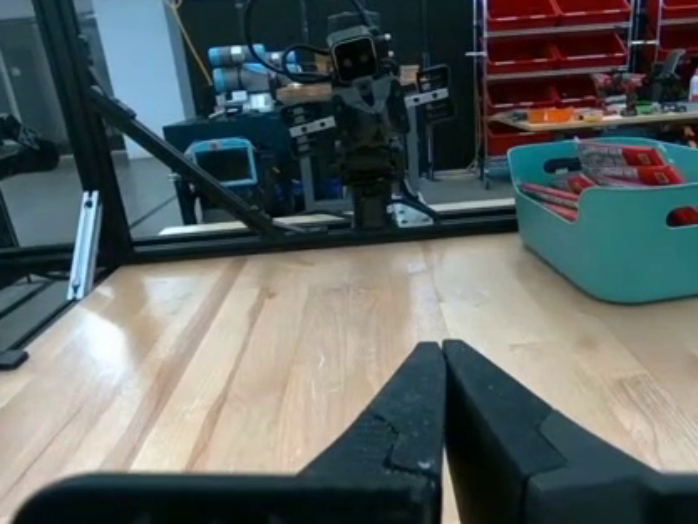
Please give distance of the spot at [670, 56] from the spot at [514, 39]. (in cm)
103.3 centimeters.
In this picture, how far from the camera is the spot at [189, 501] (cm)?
3.5 centimeters.
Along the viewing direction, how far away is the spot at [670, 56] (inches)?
126.4 inches.
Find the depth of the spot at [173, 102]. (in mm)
4981 millimeters.
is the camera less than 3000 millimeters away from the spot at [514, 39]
No.
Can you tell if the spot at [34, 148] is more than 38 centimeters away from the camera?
Yes.
